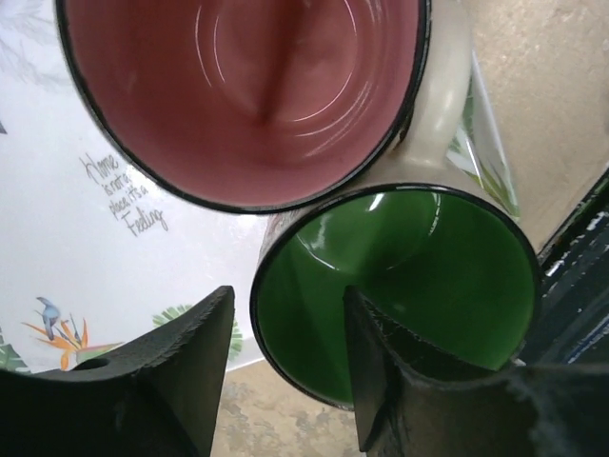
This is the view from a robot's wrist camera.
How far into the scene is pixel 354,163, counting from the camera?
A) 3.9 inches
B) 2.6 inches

A) 3.9 inches

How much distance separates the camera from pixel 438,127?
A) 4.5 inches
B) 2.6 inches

A) 4.5 inches

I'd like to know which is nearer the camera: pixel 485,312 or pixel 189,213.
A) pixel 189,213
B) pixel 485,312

B) pixel 485,312

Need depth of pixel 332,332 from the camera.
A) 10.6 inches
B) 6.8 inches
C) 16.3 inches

B) 6.8 inches

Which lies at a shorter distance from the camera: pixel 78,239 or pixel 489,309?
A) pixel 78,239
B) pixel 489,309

B) pixel 489,309

